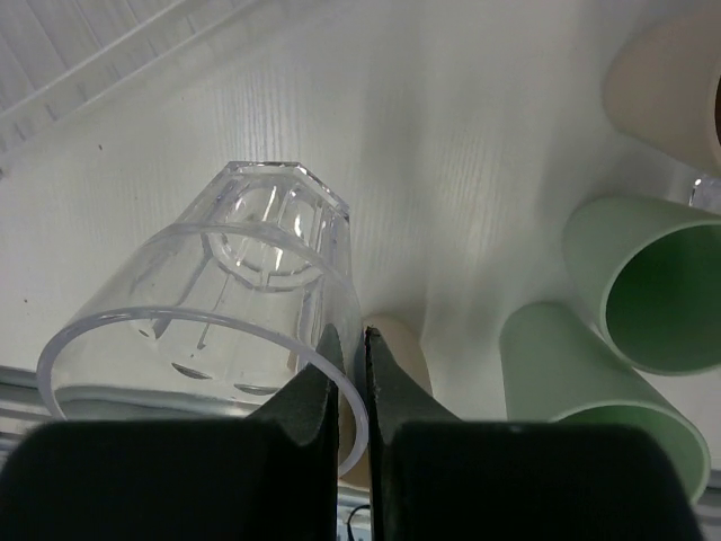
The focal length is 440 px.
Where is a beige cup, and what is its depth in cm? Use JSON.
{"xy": [661, 95], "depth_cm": 18.5}
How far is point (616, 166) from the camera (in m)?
0.28
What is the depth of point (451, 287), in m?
0.32
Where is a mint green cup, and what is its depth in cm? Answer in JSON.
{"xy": [632, 254], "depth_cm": 19.0}
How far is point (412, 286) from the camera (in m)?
0.32
